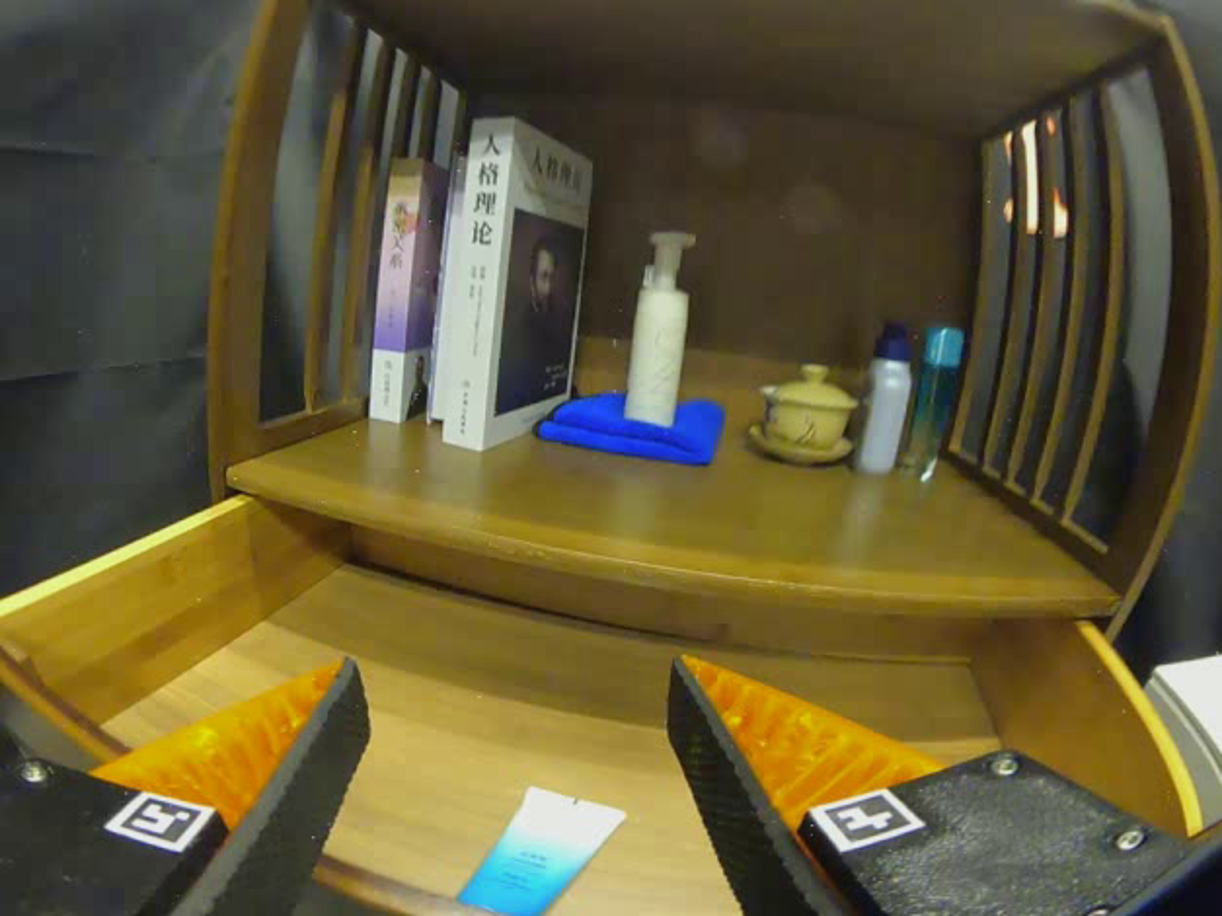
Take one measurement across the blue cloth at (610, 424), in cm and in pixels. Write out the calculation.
Physical size ≈ 13.2 cm
Opposite edges: (545, 419), (720, 434)
Size in pixels = √((720 - 545)² + (434 - 419)²) = 176 px
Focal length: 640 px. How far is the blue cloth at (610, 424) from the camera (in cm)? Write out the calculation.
Distance from the camera = focal length × physical size / size in pixels = 640 × 13.2 / 176 = 48.0 cm
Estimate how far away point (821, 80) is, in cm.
41.1
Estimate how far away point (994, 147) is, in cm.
40.6
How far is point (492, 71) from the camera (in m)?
0.50
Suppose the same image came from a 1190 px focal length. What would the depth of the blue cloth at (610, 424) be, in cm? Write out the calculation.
Distance from the camera = focal length × physical size / size in pixels = 1190 × 13.2 / 176 = 89.2 cm
